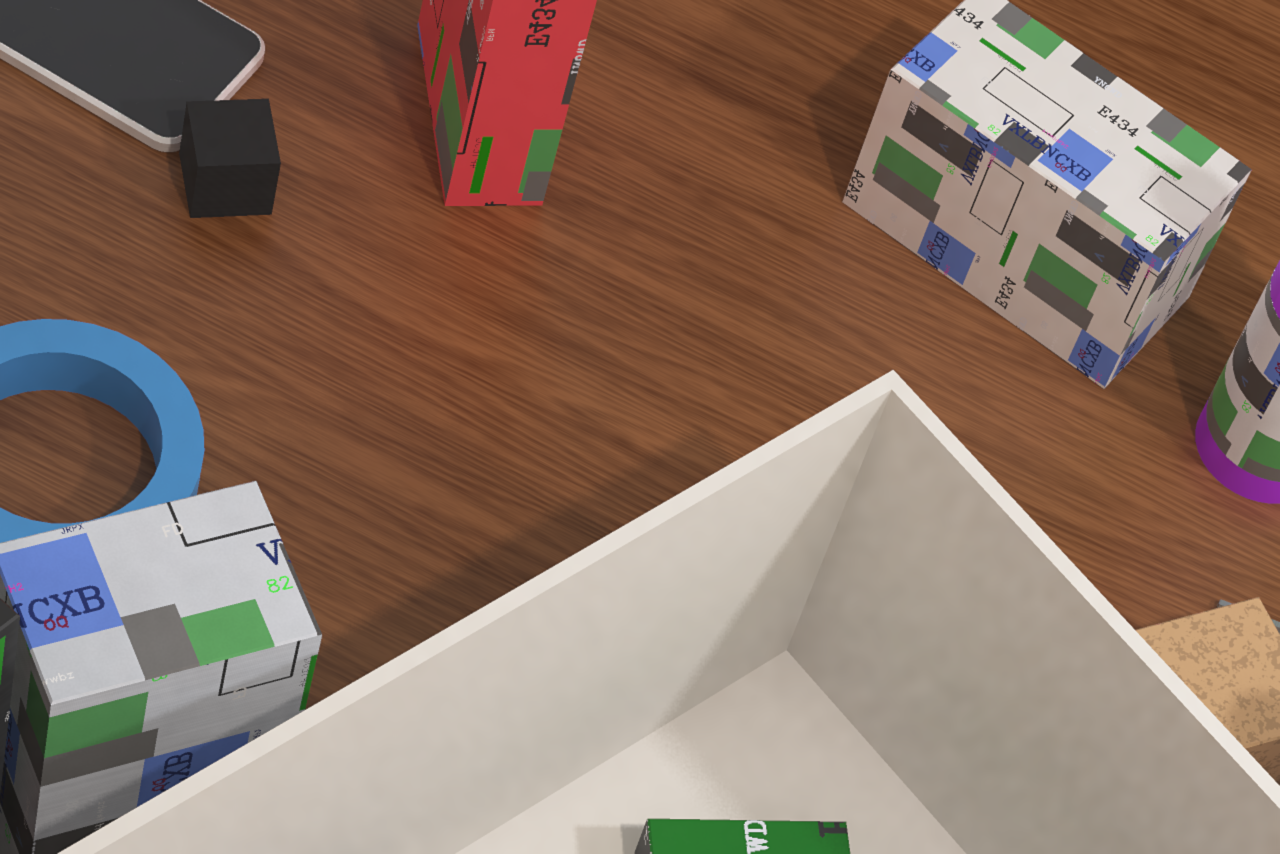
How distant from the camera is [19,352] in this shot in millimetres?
1474

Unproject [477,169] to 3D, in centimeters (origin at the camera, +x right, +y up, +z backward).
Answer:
(-6.4, 10.1, -156.5)

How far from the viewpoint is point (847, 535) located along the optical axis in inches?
55.79

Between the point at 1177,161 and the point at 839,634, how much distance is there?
9.68 inches

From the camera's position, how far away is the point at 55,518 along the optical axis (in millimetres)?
1464

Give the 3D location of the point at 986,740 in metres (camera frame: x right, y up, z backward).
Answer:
(0.122, -0.110, -1.405)

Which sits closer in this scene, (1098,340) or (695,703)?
(695,703)

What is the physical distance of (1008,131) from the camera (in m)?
1.54

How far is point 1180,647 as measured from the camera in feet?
4.76

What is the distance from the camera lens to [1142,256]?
1529mm

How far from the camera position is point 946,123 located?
155.2cm

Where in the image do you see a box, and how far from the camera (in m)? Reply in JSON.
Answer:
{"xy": [1043, 184], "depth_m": 1.539}

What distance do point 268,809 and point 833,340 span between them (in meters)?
0.40

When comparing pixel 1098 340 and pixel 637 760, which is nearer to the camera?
pixel 637 760

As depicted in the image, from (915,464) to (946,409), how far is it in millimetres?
210

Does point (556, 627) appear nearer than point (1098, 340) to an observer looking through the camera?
Yes

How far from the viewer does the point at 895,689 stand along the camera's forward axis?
143.8cm

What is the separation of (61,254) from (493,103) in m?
0.17
